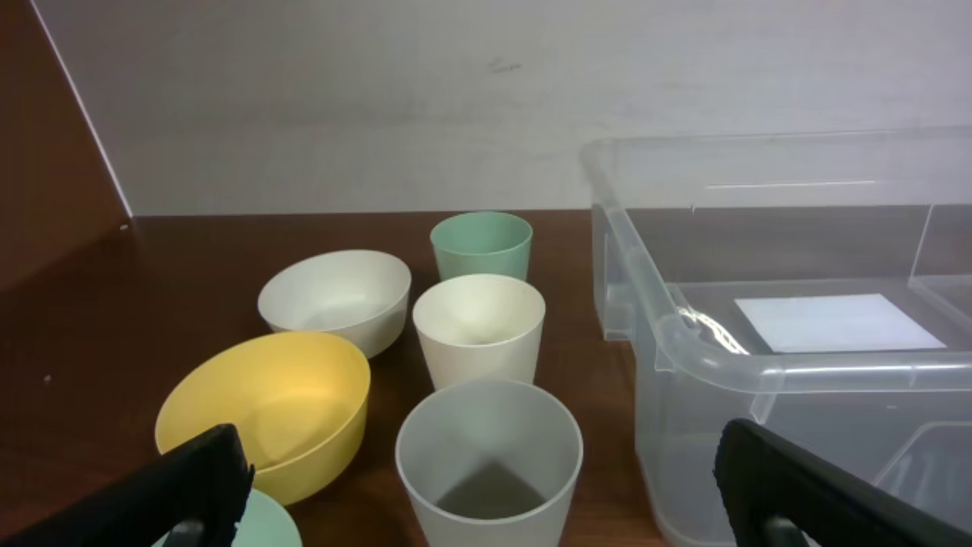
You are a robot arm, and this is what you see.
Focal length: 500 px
[INFO] approach-axis distance from the gripper tips to the white cup at <477, 313>: 21.5 centimeters
[INFO] the container at <801, 219> from gripper fingertips: 41.8 centimeters
[INFO] required lateral move for the bowl at <281, 386>: Left
[INFO] gap fingertips the green cup at <480, 240>: 32.1 centimeters
[INFO] the white cup at <477, 313> lateral offset from jaws: Left 0.7 centimeters
[INFO] forward gap from fingertips along the gripper's pointing direction to the bowl at <281, 386>: 20.2 centimeters
